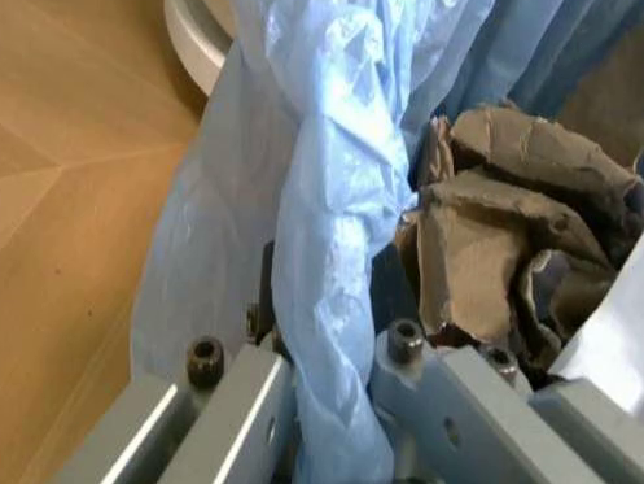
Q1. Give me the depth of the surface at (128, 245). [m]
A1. Roughly 0.463 m

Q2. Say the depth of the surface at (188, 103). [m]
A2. Roughly 0.560 m

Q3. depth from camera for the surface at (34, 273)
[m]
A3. Roughly 0.422 m

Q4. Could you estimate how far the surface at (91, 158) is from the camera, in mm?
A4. Roughly 490 mm

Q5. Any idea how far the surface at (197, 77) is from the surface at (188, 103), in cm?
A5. Roughly 7.8 cm

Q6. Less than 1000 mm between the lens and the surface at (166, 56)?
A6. Yes

